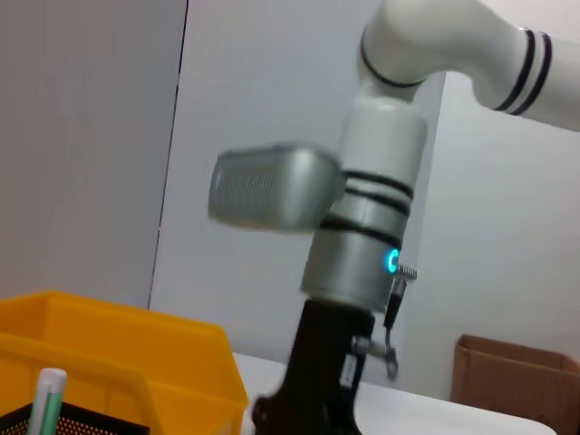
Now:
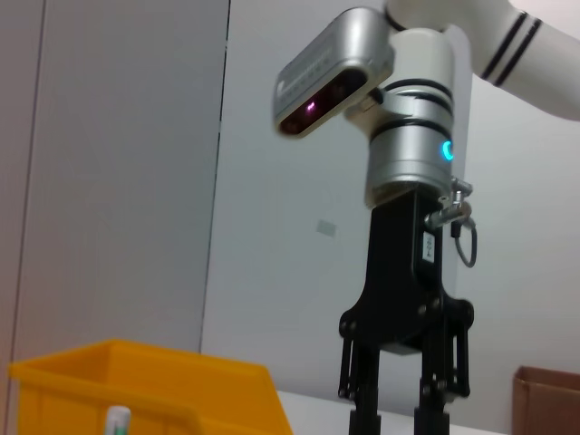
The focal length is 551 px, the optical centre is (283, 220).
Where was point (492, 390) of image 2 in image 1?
[434, 355]
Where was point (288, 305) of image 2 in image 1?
[246, 264]
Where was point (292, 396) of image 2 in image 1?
[248, 358]
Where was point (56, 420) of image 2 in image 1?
out of view
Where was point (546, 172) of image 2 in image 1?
[503, 146]
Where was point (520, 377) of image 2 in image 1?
[462, 345]
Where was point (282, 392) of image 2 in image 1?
[238, 354]
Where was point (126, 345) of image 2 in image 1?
[67, 298]
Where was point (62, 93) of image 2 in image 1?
[2, 7]
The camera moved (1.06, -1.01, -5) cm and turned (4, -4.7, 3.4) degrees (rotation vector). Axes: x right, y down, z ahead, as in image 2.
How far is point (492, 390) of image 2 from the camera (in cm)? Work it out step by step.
Match in image 1: (434, 355)
Lens distortion: small
Corrected for the turn = (434, 355) rotated by (-4, 4.7, -3.4) degrees = (497, 390)
Shift in x = 497 - 492 = 5 px, too small to triangulate
Estimated depth ~ 255.7 cm
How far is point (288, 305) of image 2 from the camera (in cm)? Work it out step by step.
Match in image 1: (246, 264)
Lens distortion: small
Corrected for the turn = (246, 264) rotated by (-4, 4.7, -3.4) degrees = (295, 304)
Shift in x = 295 - 288 = 7 px, too small to triangulate
Estimated depth ~ 89.4 cm
